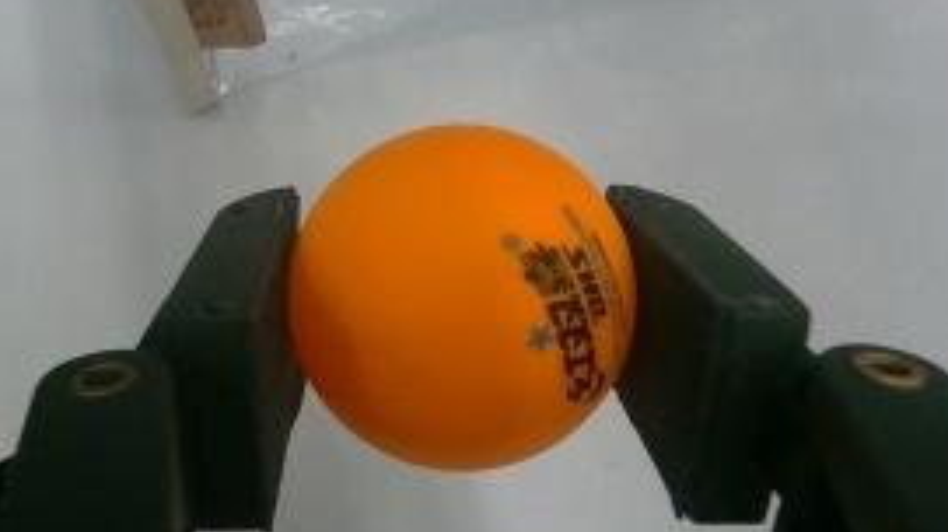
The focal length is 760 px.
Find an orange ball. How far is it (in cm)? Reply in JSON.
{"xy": [463, 278], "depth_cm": 8.4}
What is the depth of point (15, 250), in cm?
22.1
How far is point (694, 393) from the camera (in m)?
0.08
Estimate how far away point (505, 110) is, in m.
0.22
